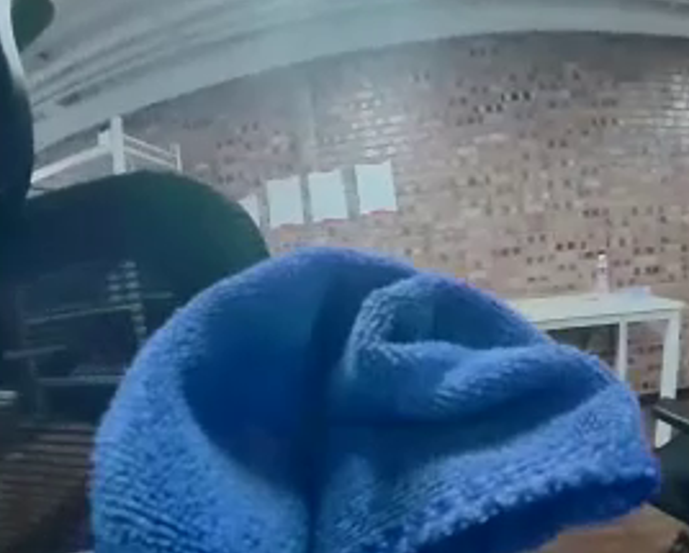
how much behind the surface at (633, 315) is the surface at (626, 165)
roughly 51 cm

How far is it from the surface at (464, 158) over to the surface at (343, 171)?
roughly 70 cm

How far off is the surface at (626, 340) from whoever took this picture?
roughly 201 cm

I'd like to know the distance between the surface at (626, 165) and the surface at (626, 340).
roughly 104 cm

